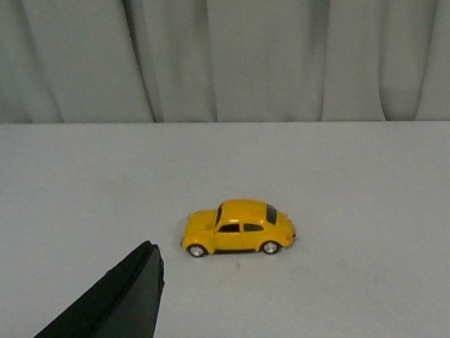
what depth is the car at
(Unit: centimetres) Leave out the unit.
42.4
